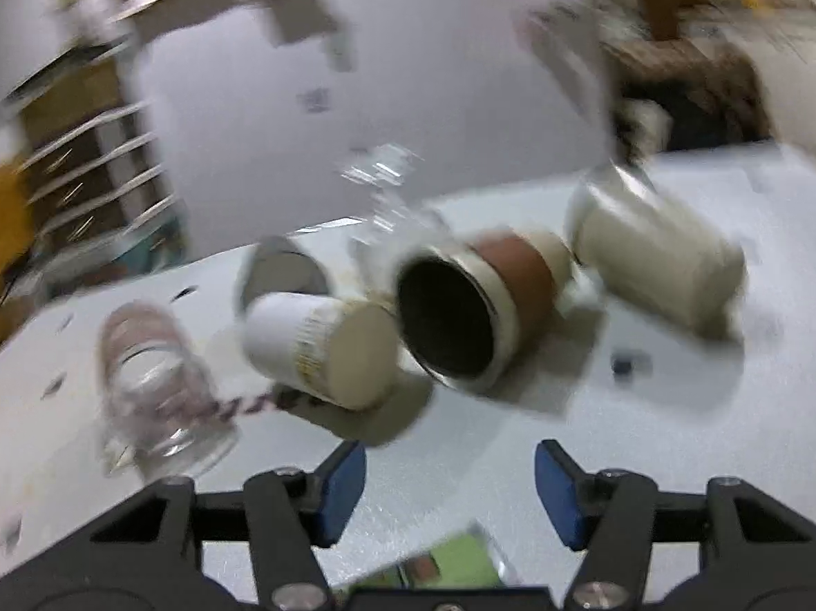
Q: If the white cup seen at (333, 349) and the brown-sleeved cup seen at (463, 312) traded places, would the brown-sleeved cup seen at (463, 312) end up to the left or right of the white cup seen at (333, 349)? Return JSON.
A: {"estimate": "left"}
Q: Is it accurate to tell a viewer of this photo that the white cup seen at (333, 349) sits on the right side of the brown-sleeved cup seen at (463, 312)? Return JSON.
A: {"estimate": "no"}
